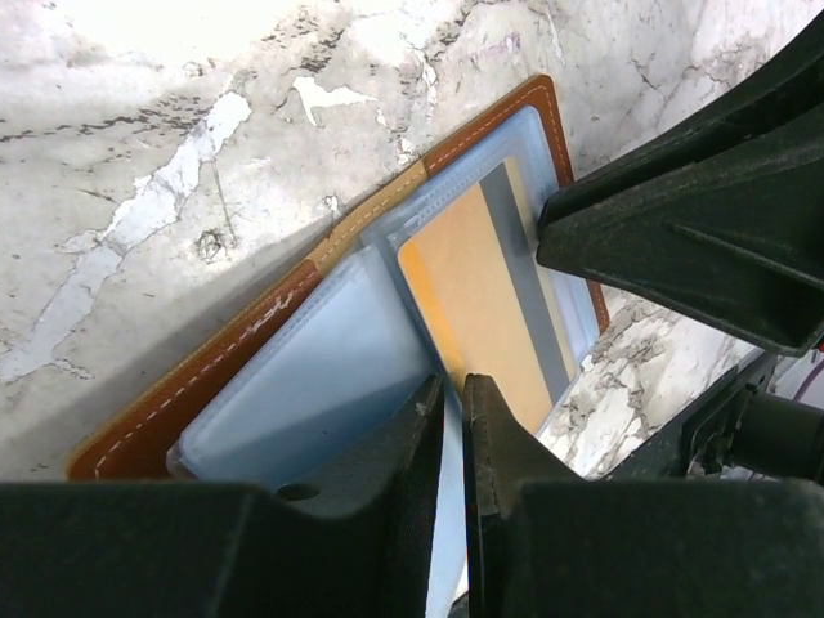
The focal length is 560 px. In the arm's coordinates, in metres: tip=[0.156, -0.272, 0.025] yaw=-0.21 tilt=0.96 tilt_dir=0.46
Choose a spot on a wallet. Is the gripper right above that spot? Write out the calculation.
Wallet: at (125, 449)
Spot straight below the gripper: (408, 366)
Gap right in the image ≈ -0.074 m
Gap up in the image ≈ 0.010 m, after correcting for the viewing angle (in raw pixels, the point is below the landing spot)
Image right, in the arm's axes = (cos(yaw), sin(yaw)) = (cos(-0.21), sin(-0.21)) = (0.978, -0.208)
Image up, in the arm's axes = (-sin(yaw), cos(yaw)) = (0.208, 0.978)
Move = gap right × image right + gap up × image up = -0.074 × (0.978, -0.208) + 0.010 × (0.208, 0.978) = (-0.070, 0.025) m
Goal = tip + move = (0.156, -0.272) + (-0.070, 0.025) = (0.086, -0.247) m
Length of the move = √((-0.070)² + 0.025²) = 0.074 m
Lined up (within 0.02 m)? 0.074 ≥ 0.02, so no
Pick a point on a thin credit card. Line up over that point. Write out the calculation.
Thin credit card: at (478, 280)
Spot straight below the gripper: (408, 366)
Gap right in the image ≈ 0.016 m
Gap up in the image ≈ 0.025 m
Image right, in the arm's axes = (cos(yaw), sin(yaw)) = (cos(-0.21), sin(-0.21)) = (0.978, -0.208)
Image up, in the arm's axes = (-sin(yaw), cos(yaw)) = (0.208, 0.978)
Move = gap right × image right + gap up × image up = 0.016 × (0.978, -0.208) + 0.025 × (0.208, 0.978) = (0.021, 0.021) m
Goal = tip + move = (0.156, -0.272) + (0.021, 0.021) = (0.177, -0.251) m
Length of the move = √(0.021² + 0.021²) = 0.030 m
Lined up before the move (within 0.02 m)? 0.030 ≥ 0.02, so no
